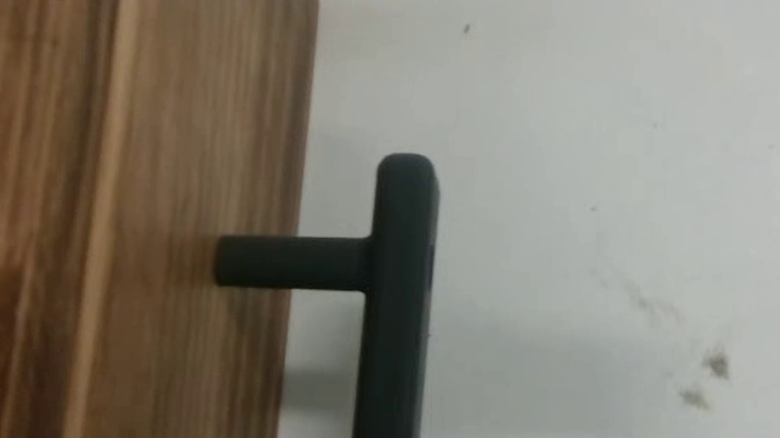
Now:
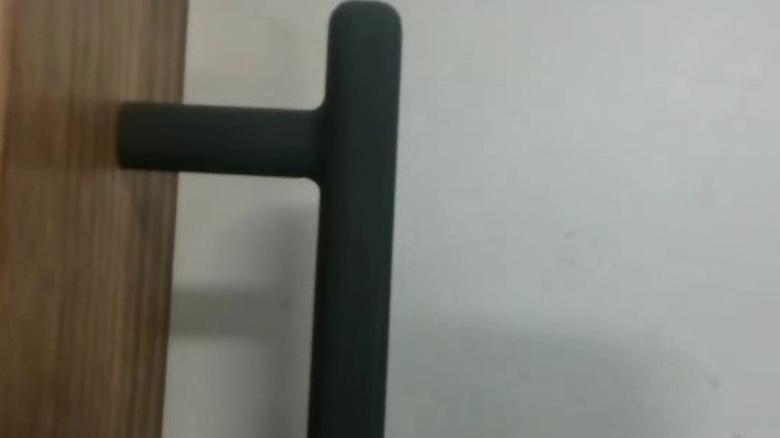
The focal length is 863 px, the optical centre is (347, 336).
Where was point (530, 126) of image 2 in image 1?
out of view
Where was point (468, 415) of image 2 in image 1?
out of view
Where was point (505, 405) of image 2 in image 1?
out of view
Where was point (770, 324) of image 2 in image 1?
out of view
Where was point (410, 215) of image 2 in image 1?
out of view
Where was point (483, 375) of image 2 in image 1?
out of view
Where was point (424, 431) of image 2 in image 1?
out of view
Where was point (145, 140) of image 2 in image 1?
moved
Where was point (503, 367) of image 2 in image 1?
out of view
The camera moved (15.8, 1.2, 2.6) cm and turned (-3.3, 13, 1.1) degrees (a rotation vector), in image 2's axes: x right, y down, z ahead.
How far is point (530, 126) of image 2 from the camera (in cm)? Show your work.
Same point in image 1: out of view, so can't triangulate
Depth ≈ 24.5 cm
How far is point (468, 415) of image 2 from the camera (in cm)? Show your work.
Same point in image 1: out of view, so can't triangulate
Depth ≈ 23.8 cm
